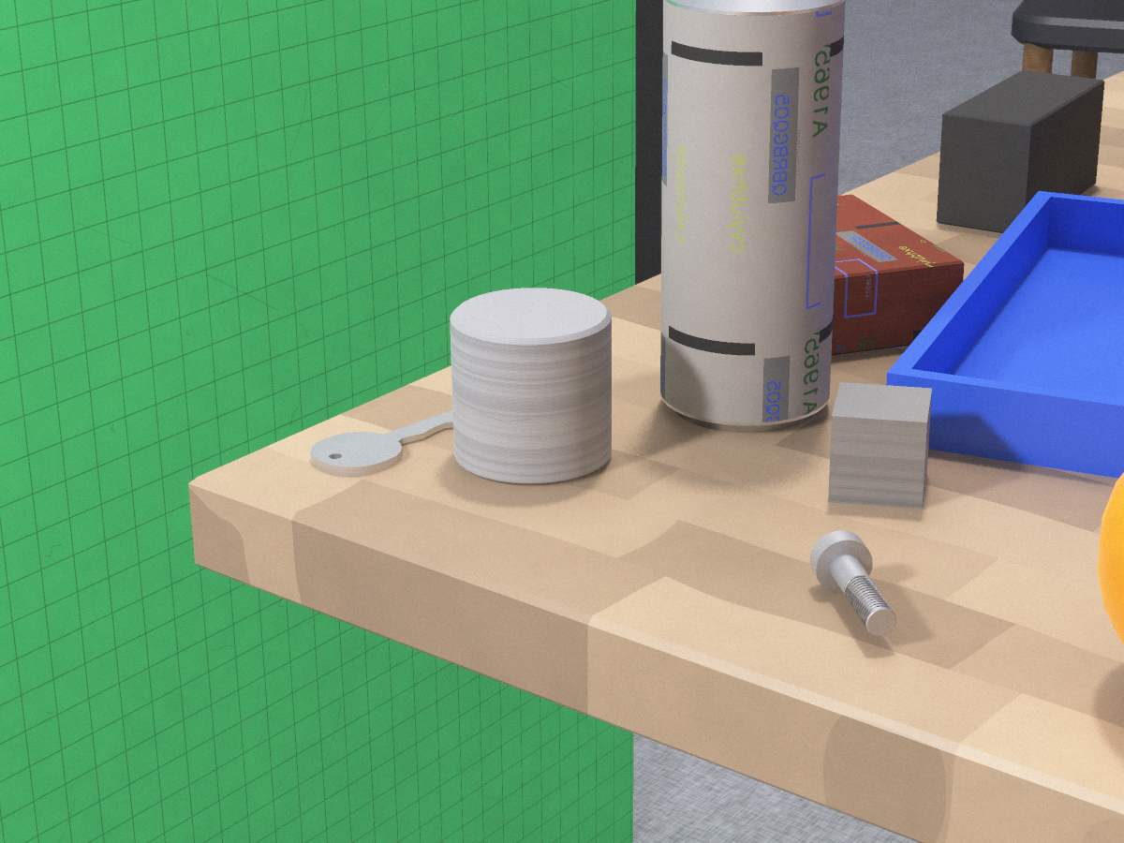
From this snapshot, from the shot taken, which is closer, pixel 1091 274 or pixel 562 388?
pixel 562 388

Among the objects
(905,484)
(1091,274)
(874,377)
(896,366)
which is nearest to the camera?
(905,484)

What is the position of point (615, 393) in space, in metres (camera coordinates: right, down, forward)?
(0.017, -0.009, 0.694)

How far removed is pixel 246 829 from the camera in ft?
4.049

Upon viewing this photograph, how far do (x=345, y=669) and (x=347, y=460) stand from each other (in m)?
0.650

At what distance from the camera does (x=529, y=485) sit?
2.059 feet

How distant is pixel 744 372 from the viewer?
651mm

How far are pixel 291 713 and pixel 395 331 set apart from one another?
22.7cm

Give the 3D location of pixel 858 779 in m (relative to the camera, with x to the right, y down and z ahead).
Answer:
(0.070, 0.085, 0.512)

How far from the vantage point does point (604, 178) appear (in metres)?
1.365

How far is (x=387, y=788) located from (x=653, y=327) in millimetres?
649

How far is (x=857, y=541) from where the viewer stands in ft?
1.829

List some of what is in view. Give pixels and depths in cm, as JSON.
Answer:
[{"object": "bolt", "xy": [851, 578], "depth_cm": 54.6}, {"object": "block", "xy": [879, 445], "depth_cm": 60.5}]

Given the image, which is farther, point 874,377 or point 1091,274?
point 1091,274

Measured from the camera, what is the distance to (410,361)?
1254 mm

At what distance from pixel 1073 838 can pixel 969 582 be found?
103 mm

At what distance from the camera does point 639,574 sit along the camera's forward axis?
574mm

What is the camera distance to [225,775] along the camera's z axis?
1.209 m
